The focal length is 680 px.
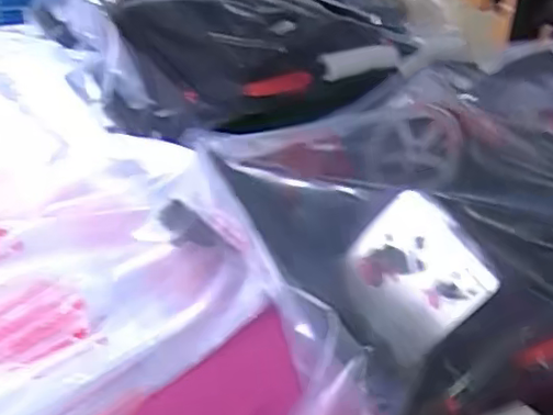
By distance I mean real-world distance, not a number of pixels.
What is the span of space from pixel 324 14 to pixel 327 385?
2.394 feet

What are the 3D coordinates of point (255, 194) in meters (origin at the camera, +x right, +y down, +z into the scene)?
(-0.021, -0.013, 0.719)

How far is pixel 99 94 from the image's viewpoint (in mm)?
1097

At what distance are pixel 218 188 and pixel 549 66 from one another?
0.51 meters

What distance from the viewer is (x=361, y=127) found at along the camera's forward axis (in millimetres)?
809

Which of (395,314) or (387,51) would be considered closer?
(395,314)

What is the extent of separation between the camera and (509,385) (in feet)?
2.29

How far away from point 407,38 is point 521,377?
692mm

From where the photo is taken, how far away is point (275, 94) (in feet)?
3.82

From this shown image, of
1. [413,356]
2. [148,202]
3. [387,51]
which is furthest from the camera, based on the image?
[387,51]

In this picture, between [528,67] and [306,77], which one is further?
[306,77]

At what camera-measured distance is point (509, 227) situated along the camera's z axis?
0.68 metres

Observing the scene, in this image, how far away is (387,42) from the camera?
3.908 ft

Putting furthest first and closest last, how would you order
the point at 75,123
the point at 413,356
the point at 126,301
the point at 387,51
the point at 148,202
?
the point at 387,51
the point at 75,123
the point at 148,202
the point at 126,301
the point at 413,356

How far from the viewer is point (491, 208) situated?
68.8 cm

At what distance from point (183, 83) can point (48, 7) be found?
32.4cm

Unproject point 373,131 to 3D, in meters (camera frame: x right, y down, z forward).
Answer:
(0.116, -0.091, 0.798)

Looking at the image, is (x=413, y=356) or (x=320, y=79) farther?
(x=320, y=79)

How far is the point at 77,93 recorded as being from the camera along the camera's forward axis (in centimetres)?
111.3

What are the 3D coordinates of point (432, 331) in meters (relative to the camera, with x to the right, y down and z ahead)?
(0.154, 0.122, 0.654)

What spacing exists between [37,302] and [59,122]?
338 mm

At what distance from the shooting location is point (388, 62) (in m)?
1.21

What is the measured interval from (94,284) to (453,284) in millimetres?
468
